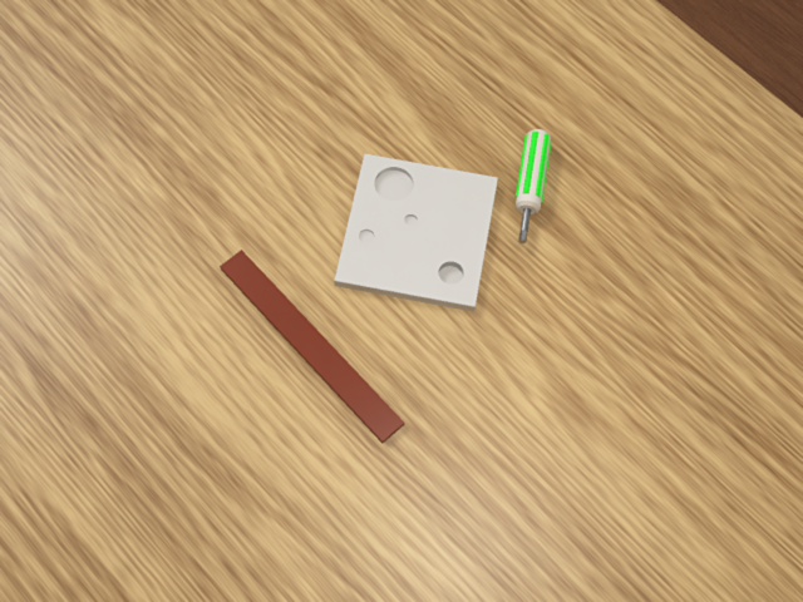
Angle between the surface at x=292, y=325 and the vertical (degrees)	90
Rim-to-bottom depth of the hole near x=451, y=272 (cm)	0.9
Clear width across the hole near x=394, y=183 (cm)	3.5
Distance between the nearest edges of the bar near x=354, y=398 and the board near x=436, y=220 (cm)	3.9
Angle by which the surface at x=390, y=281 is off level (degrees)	0
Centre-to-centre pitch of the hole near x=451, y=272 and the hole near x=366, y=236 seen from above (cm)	8.0
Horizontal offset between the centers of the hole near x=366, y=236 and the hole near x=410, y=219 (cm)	4.2
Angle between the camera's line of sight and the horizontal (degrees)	66
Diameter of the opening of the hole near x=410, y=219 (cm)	1.1
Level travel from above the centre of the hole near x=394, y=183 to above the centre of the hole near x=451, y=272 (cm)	9.9
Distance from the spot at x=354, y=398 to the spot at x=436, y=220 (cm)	17.6
